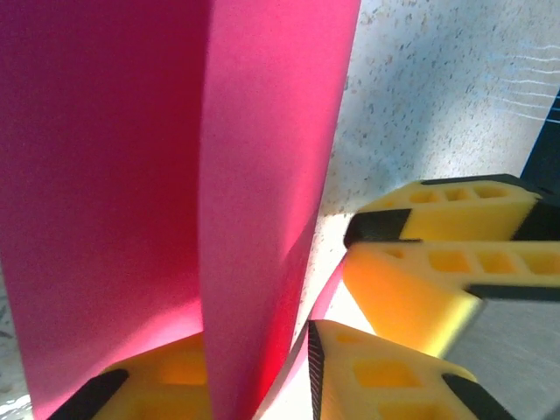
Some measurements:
Question: Need depth of the surface at (x=350, y=256) from the camera. Answer in cm.
Answer: 10.9 centimetres

Question: in the picture how much farther away the surface at (x=297, y=290) is than the surface at (x=331, y=344)
Answer in cm.
Answer: 5.9 centimetres

Question: How far away from the viewer does the paper located at (x=132, y=175) sit in cm?
Answer: 7.2 centimetres

Question: Please estimate how far the paper located at (x=132, y=175) lies from the surface at (x=511, y=190). Answer in cm.
Answer: 12.8 centimetres

